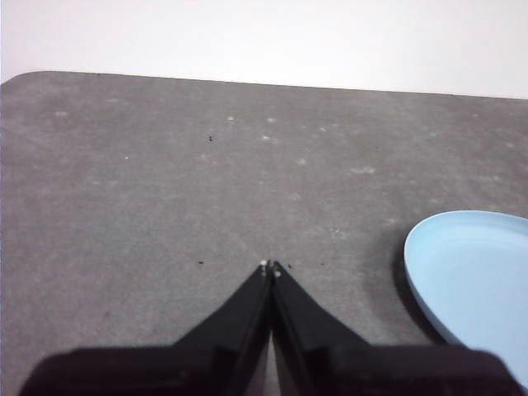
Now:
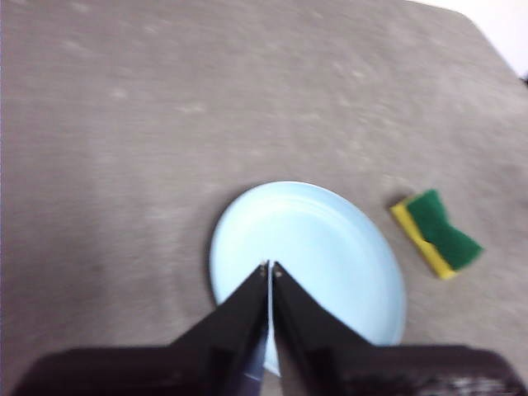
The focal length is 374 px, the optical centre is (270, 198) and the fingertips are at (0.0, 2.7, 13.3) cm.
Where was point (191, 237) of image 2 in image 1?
[378, 256]
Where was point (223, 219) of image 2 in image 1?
[408, 242]
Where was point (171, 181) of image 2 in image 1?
[351, 214]
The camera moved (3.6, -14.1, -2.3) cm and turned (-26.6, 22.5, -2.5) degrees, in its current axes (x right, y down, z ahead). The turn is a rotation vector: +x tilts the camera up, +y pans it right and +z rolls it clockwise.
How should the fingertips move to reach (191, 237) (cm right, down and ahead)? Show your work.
Same point in image 1: (378, 256)
Lens distortion: small
Corrected for the turn = (378, 256) rotated by (26.6, -22.5, 2.5) degrees = (228, 78)
Disparity in y = 78 - 237 = -159 px
Pixels from centre = 78 - 198 = -120 px
Depth = (focal length · move down - pixels from centre · move ahead) / disparity = (374 · (-14.1) - (-120) · (-2.3)) / (-159) = (-5273.4 - 276) / (-159) = -5549.4 / (-159) = 34.9 cm
Right of the camera = (x - centre x) · depth / focal length = (191 - 270) · 34.9 / 374 = -7.4 cm
Down from the camera = (y - centre y) · depth / focal length = (237 - 198) · 34.9 / 374 = 3.6 cm
Offset = (right, down, depth) - fingertips = (-7.4, 3.6, 34.9) - (0.0, 2.7, 13.3) = (-7.4, 0.9, 21.6) cm
Would closing now pinch that exact spot? no
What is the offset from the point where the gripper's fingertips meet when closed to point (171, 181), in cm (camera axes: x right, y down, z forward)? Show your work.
Same point in image 1: (351, 214)
Lens distortion: small
Corrected for the turn = (351, 214) rotated by (26.6, -22.5, 2.5) degrees = (203, 29)
Disparity in y = 29 - 181 = -152 px
Pixels from centre = 29 - 198 = -169 px
Depth = (focal length · move down - pixels from centre · move ahead) / disparity = (374 · (-14.1) - (-169) · (-2.3)) / (-152) = (-5273.4 - 388.7) / (-152) = -5662.1 / (-152) = 37.3 cm
Right of the camera = (x - centre x) · depth / focal length = (171 - 270) · 37.3 / 374 = -9.9 cm
Down from the camera = (y - centre y) · depth / focal length = (181 - 198) · 37.3 / 374 = -1.7 cm
Offset = (right, down, depth) - fingertips = (-9.9, -1.7, 37.3) - (0.0, 2.7, 13.3) = (-9.9, -4.4, 24.0) cm
Would closing now pinch that exact spot? no
